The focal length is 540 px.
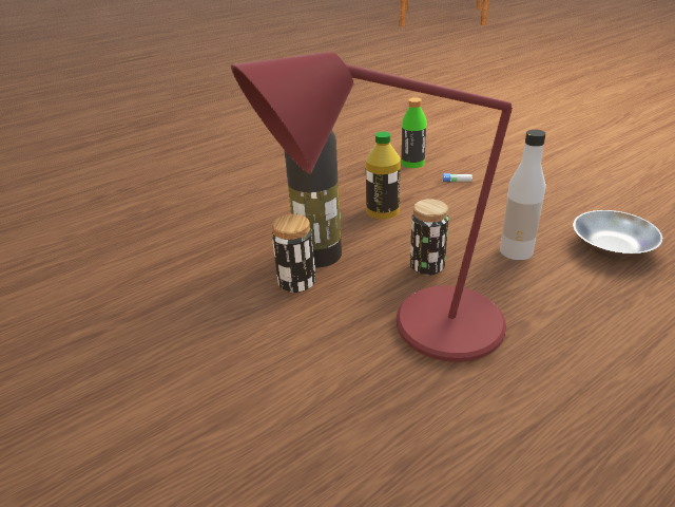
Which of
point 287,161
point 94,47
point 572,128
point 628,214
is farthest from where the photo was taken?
point 94,47

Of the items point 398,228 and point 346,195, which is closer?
point 398,228

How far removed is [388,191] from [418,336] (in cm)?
37.9

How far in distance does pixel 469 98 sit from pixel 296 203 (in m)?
0.381

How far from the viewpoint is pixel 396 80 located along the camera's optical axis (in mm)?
584

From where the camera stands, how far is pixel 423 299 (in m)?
0.881

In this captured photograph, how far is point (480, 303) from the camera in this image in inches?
34.07

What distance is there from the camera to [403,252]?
1025 millimetres

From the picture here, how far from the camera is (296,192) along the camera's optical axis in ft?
3.020

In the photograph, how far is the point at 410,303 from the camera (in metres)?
0.873

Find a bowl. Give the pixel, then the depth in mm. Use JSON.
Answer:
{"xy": [617, 233], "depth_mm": 1036}

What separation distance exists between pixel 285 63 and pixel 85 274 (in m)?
0.689

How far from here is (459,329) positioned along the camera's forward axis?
819 millimetres

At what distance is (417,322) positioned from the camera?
835 millimetres

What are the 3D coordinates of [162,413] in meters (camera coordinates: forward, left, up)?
(0.735, 0.236, -0.216)

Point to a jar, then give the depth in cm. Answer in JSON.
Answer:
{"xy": [428, 237], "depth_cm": 91.2}

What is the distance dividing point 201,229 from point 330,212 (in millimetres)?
327

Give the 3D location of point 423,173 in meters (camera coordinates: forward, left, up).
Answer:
(1.296, -0.205, 0.190)

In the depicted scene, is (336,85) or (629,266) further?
(629,266)

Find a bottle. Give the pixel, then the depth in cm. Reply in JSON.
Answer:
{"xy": [524, 201], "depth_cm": 92.3}
